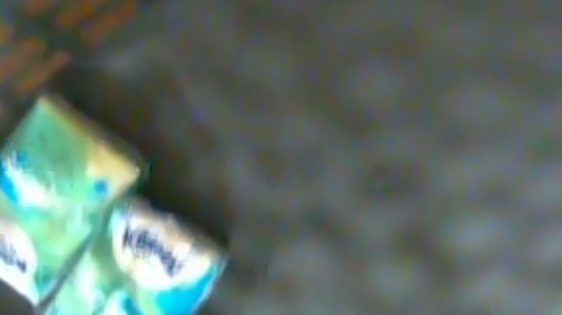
<question>In three-dimensional space, how far apart are the black basket floor at pixel [460, 130] and the surface at [73, 152]?</question>
<answer>approximately 16.1 cm</answer>
<question>what is distance of the black basket floor at pixel [460, 130] to the camera</question>
<answer>approximately 27.3 cm</answer>
<question>Depth to the surface at [369, 168], please.</question>
<answer>approximately 27.8 cm</answer>
<question>The surface at [73, 152] closer than 20 cm to the lens? Write 1 for yes and 0 for no.</question>
<answer>0</answer>
<question>Measure the straight-line distance from the surface at [511, 63] to the surface at [152, 79].</question>
<answer>approximately 15.4 cm</answer>
<question>Tell me the distance between the camera and the surface at [12, 126].</question>
<answer>approximately 28.1 cm</answer>
<question>What depth does the camera see the surface at [152, 79] at?</question>
<answer>approximately 28.1 cm</answer>
